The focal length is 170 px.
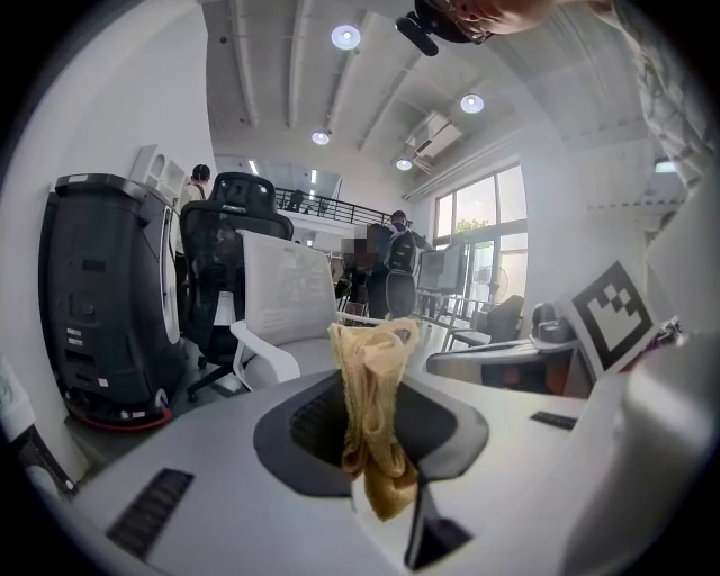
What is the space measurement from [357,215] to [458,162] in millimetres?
3549

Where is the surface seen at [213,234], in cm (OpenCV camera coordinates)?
(-60.7, -21.3, 54.5)

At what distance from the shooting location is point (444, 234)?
17.514 ft

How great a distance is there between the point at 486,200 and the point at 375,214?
11.693 feet

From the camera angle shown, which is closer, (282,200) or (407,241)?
(407,241)

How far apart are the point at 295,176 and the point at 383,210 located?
10.863ft

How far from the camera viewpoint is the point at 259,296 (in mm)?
517

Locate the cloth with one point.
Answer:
[372,370]

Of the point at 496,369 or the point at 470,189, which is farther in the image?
the point at 470,189

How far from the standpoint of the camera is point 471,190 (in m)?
4.29

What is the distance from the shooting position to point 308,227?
496.7 centimetres

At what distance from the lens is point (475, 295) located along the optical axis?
423.9 centimetres

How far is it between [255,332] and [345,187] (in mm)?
5918

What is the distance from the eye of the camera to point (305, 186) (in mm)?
5245

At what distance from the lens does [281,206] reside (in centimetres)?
472.3

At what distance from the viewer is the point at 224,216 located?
542 mm

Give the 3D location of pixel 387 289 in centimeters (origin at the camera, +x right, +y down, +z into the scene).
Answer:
(23.3, 2.7, 159.0)

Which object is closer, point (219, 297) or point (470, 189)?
point (219, 297)
